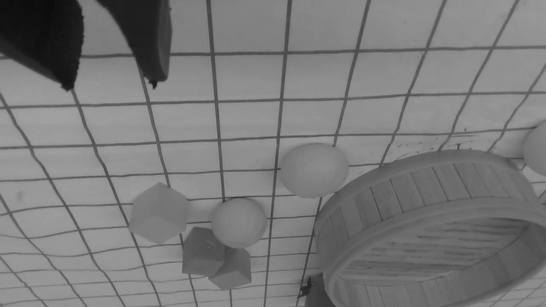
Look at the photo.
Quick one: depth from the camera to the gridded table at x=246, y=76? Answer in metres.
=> Approximately 0.271 metres
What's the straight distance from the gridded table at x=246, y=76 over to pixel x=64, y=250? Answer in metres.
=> Approximately 0.292 metres
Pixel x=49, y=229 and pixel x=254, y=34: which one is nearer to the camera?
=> Pixel x=254, y=34
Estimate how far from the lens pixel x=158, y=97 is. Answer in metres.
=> Approximately 0.279 metres
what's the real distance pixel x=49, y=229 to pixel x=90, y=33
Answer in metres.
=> Approximately 0.234 metres
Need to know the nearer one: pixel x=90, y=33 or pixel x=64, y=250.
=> Pixel x=90, y=33
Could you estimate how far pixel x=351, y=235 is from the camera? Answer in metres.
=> Approximately 0.348 metres
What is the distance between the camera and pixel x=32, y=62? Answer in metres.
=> Approximately 0.094 metres
